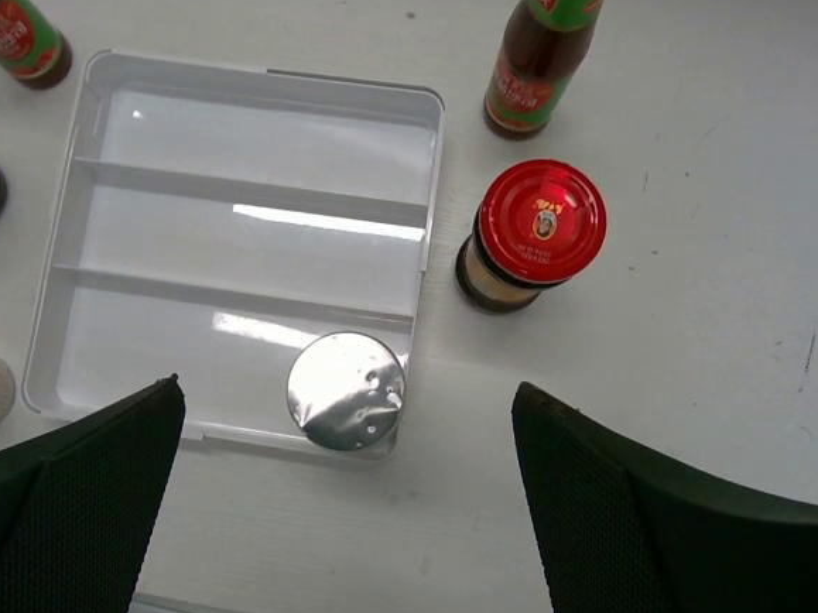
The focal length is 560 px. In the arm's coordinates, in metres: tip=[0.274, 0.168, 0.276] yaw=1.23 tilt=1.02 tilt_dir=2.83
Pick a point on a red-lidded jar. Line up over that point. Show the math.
Red-lidded jar: pixel (540, 229)
Where the gripper would land: (369, 399)
Offset right in the picture ~ 0.088 m
Offset up in the picture ~ 0.088 m
Picture right, in the arm's axes = (cos(yaw), sin(yaw)) = (cos(1.23), sin(1.23)) = (0.334, 0.942)
Picture up, in the arm's axes = (-sin(yaw), cos(yaw)) = (-0.942, 0.334)
Move = offset right * picture right + offset up * picture up = 0.088 * (0.334, 0.942) + 0.088 * (-0.942, 0.334) = (-0.054, 0.112) m
Goal = tip + move = (0.274, 0.168) + (-0.054, 0.112) = (0.220, 0.280) m
Distance to move = sqrt((-0.054)**2 + 0.112**2) = 0.124 m
Lined up before moving (within 0.02 m)? 0.124 >= 0.02, so no
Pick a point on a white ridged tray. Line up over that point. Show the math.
White ridged tray: pixel (245, 215)
Where the gripper would land: (369, 399)
Offset right in the picture ~ -0.105 m
Offset up in the picture ~ 0.143 m
Picture right, in the arm's axes = (cos(yaw), sin(yaw)) = (cos(1.23), sin(1.23)) = (0.334, 0.942)
Picture up, in the arm's axes = (-sin(yaw), cos(yaw)) = (-0.942, 0.334)
Move = offset right * picture right + offset up * picture up = -0.105 * (0.334, 0.942) + 0.143 * (-0.942, 0.334) = (-0.170, -0.051) m
Goal = tip + move = (0.274, 0.168) + (-0.170, -0.051) = (0.104, 0.117) m
Distance to move = sqrt((-0.170)**2 + (-0.051)**2) = 0.177 m
Lined up before moving (within 0.02 m)? 0.177 >= 0.02, so no
